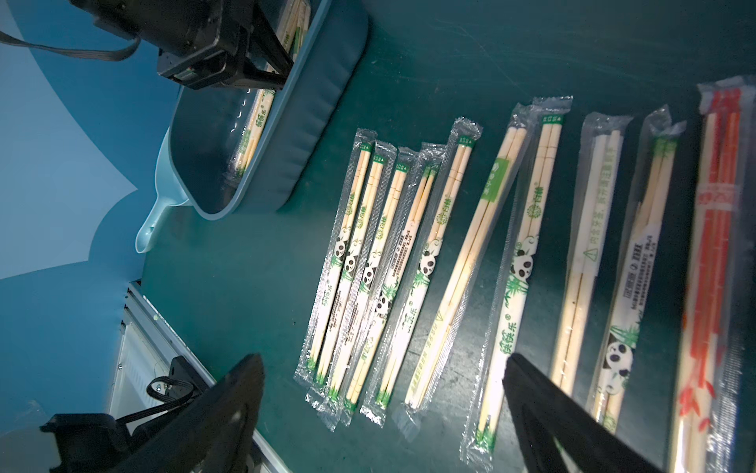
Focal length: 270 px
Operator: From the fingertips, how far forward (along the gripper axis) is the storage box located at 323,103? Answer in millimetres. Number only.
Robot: 202
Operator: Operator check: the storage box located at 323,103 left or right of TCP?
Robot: left
